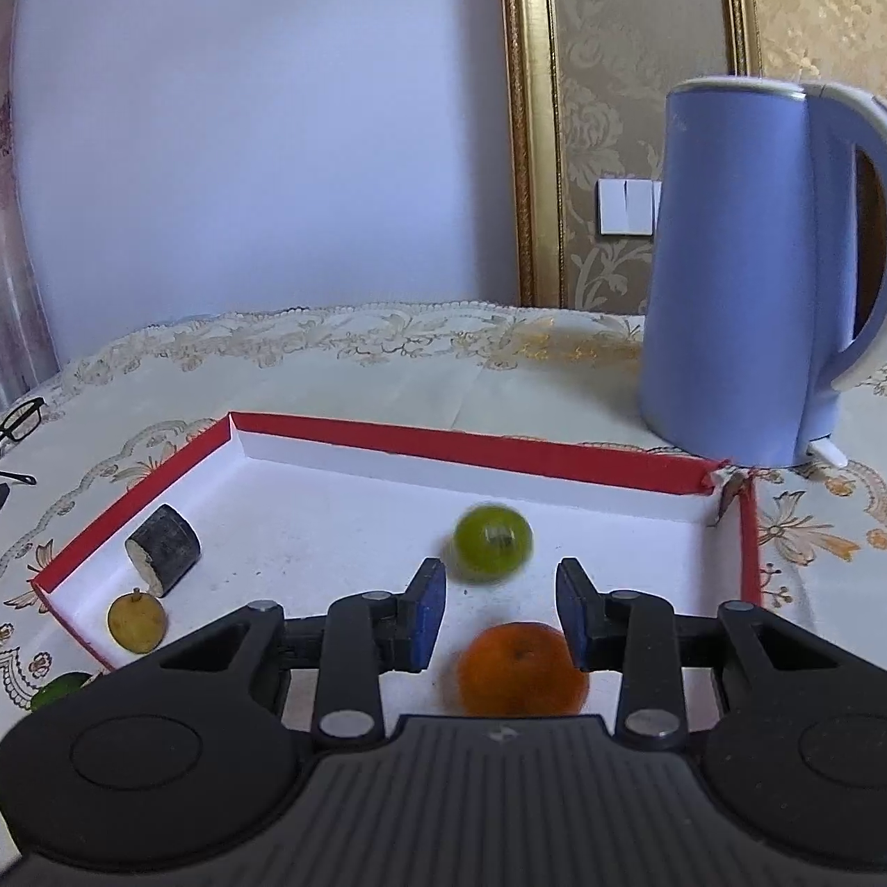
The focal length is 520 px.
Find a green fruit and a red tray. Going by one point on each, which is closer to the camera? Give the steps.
Green fruit: at (493, 543), depth ≈ 21.2 cm
Red tray: at (438, 450), depth ≈ 28.4 cm
Compare the depths: 21.2 < 28.4
Closer to the camera: green fruit
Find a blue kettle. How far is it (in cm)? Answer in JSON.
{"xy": [778, 276], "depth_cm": 24.3}
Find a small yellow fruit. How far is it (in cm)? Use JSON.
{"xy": [135, 620], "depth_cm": 18.2}
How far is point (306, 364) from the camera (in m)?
0.477
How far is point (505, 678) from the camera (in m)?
0.153
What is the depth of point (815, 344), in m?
0.253
